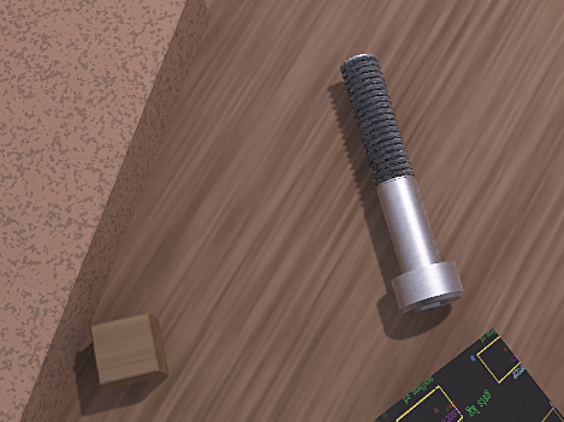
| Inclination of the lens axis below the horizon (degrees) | 75 |
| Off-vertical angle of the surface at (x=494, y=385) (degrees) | 36 |
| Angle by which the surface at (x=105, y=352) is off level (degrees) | 0 |
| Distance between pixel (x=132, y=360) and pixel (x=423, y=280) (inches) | 5.3 |
